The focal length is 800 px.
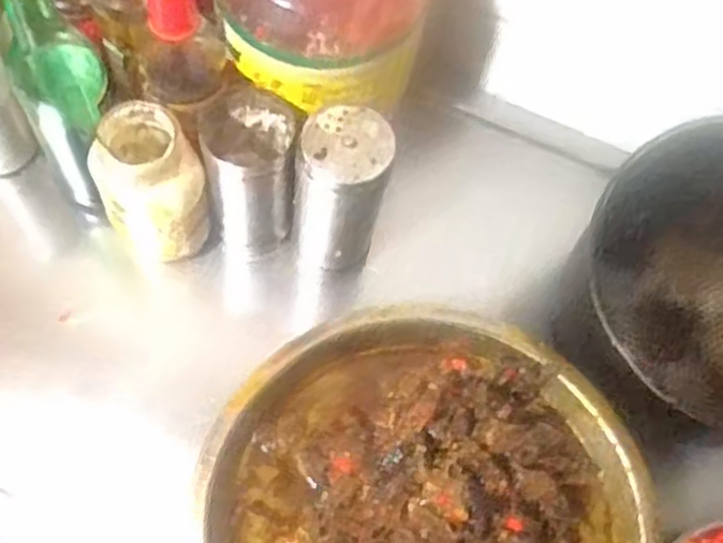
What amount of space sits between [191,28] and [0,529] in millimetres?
763

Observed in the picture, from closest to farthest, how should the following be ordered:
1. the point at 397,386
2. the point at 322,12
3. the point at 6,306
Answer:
the point at 322,12
the point at 397,386
the point at 6,306

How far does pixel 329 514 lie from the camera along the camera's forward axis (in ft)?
1.655

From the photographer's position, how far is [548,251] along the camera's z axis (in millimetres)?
673

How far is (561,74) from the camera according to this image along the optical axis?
3.528ft

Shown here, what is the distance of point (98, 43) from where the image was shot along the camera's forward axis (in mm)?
610

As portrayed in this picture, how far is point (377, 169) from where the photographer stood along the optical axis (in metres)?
0.516

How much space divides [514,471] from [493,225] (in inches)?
9.62

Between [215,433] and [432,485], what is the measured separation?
5.76 inches

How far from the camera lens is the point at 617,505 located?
1.796 ft

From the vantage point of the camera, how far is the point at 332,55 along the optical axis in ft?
1.691

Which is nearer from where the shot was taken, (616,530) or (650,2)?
(616,530)

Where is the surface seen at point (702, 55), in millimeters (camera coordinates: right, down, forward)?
(399, -250, 988)

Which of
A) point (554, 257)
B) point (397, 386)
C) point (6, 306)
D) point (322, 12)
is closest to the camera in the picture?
point (322, 12)

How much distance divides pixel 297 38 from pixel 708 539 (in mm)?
446

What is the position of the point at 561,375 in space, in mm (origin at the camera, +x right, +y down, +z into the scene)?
(139, 73, 558)

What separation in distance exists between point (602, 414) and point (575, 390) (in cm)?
2.5

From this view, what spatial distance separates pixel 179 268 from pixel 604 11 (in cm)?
65.5

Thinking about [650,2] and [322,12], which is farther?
[650,2]

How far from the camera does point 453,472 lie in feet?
1.609

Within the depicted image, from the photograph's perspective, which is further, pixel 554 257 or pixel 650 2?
pixel 650 2

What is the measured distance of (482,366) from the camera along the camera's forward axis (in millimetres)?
575

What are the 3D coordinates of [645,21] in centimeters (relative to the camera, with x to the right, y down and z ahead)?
(34.1, -29.6, 101.7)
